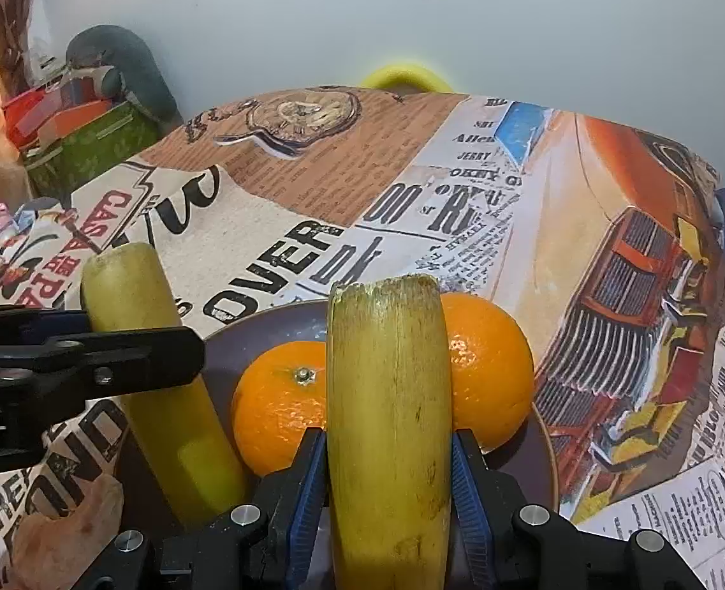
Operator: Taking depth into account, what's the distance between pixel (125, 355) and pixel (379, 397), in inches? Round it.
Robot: 3in.
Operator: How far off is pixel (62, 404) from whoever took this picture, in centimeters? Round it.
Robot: 7cm.
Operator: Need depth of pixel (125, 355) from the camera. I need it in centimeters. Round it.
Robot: 10cm.
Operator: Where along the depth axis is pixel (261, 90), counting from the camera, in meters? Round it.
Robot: 1.22m.
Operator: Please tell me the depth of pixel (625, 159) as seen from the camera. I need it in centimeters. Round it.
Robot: 29cm.
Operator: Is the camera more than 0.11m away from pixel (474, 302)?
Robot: Yes.
